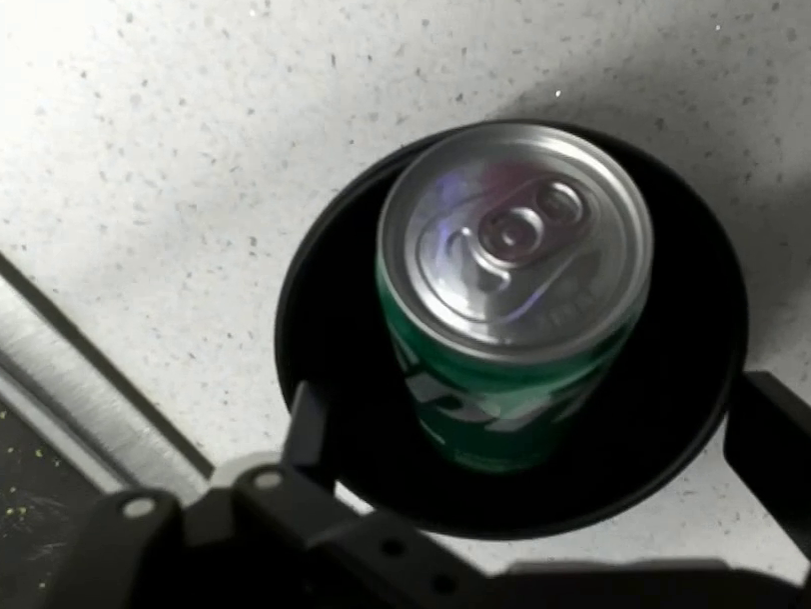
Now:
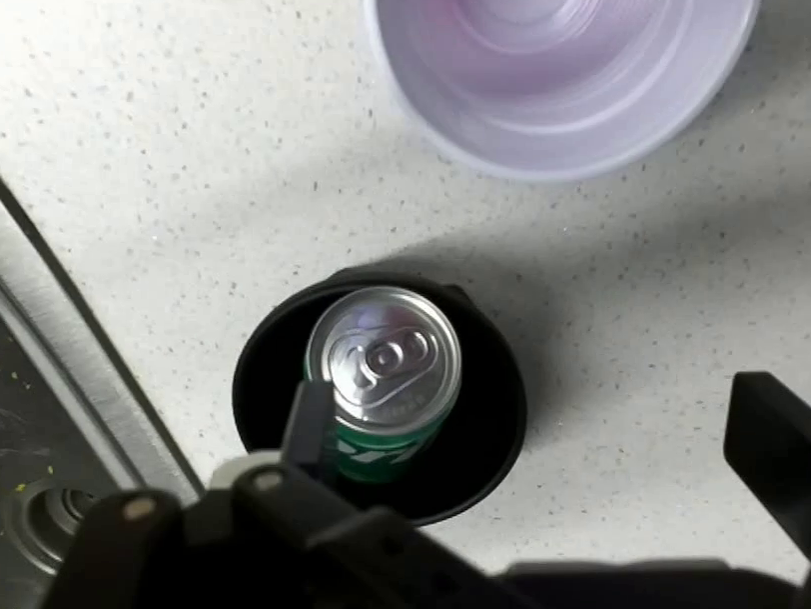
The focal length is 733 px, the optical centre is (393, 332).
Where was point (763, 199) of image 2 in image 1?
out of view
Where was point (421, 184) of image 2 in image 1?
[485, 13]
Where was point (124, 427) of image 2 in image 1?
[159, 478]
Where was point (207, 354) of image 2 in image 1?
[241, 350]
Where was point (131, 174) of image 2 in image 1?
[77, 116]
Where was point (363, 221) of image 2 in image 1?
[411, 97]
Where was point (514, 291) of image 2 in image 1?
[656, 147]
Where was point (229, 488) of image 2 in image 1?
on the gripper
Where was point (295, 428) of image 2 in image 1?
on the gripper
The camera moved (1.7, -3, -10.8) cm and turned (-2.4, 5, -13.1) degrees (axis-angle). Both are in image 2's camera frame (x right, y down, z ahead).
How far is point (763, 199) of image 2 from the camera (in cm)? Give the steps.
Match in image 1: out of view, so can't triangulate
Estimated depth: about 30.7 cm
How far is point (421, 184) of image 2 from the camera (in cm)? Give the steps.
Match in image 1: (485, 13)
Lens distortion: small
With the camera's turn undone = (485, 13) rotated by (2.4, -5, 13.1) degrees = (496, 2)
Shift in y = 2 - 184 = -182 px
Pixels from centre = 2 - 332 = -330 px
Depth = (focal length * move down - pixels from centre * move ahead) / shift = (733 * (-3) - (-330) * (-10.8)) / (-182) = (-2199 - 3564) / (-182) = -5763 / (-182) = 31.7 cm
